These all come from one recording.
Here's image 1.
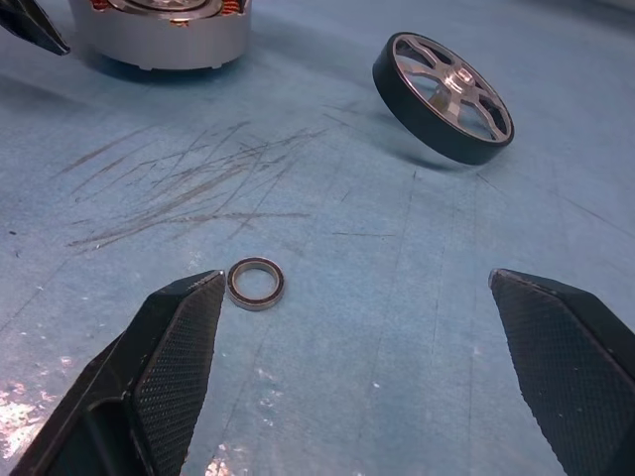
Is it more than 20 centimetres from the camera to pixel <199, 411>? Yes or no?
No
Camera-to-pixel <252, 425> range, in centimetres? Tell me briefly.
12 centimetres or so.
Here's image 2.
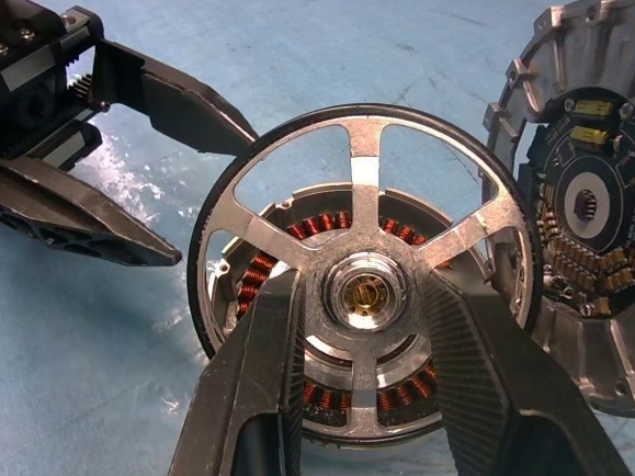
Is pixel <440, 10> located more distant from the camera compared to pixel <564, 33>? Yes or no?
Yes
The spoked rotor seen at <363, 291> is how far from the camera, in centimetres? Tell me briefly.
Looks like 10 centimetres.
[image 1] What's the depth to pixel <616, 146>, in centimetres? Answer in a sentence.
The depth is 26 centimetres.
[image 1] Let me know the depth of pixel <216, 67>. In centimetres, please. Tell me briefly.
21 centimetres.
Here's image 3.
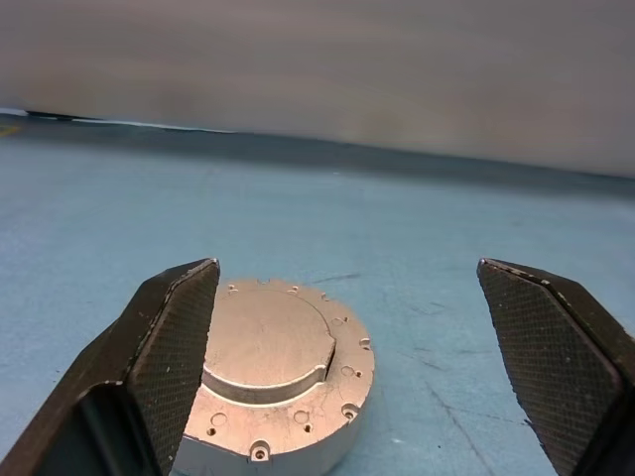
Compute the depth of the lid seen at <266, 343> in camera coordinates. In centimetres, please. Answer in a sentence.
The camera is 16 centimetres from the lid seen at <266, 343>.
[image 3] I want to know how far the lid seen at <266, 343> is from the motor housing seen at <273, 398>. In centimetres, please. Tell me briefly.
Best guess: 2 centimetres.
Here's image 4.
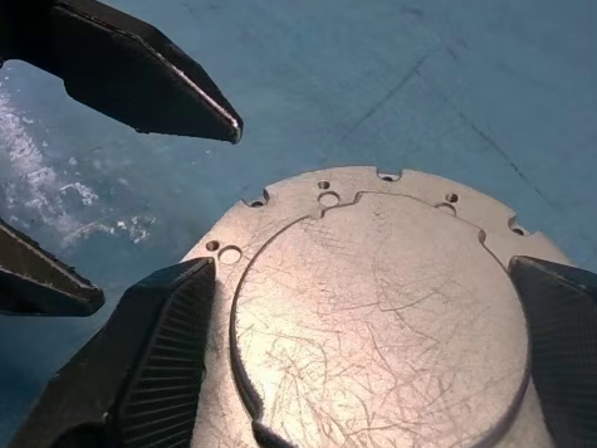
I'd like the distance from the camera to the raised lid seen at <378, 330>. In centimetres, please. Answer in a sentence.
The depth is 9 centimetres.
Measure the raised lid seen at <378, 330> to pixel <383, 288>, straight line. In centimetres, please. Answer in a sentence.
It's about 1 centimetre.
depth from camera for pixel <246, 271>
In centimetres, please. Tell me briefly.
Roughly 10 centimetres from the viewpoint.
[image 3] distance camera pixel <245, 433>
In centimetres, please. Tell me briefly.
13 centimetres, roughly.
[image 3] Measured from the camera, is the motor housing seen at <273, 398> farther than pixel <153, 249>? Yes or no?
No
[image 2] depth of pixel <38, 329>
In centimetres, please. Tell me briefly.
About 18 centimetres.
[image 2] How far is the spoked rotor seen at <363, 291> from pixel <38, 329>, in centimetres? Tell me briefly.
~15 centimetres
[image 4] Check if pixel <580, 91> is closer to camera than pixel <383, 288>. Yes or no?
No
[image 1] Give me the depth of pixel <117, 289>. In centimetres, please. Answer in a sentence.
That's 13 centimetres.
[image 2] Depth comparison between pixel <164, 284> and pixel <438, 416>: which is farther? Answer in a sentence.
That would be pixel <164, 284>.
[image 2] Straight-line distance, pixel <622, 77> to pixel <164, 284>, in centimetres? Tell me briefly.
17 centimetres
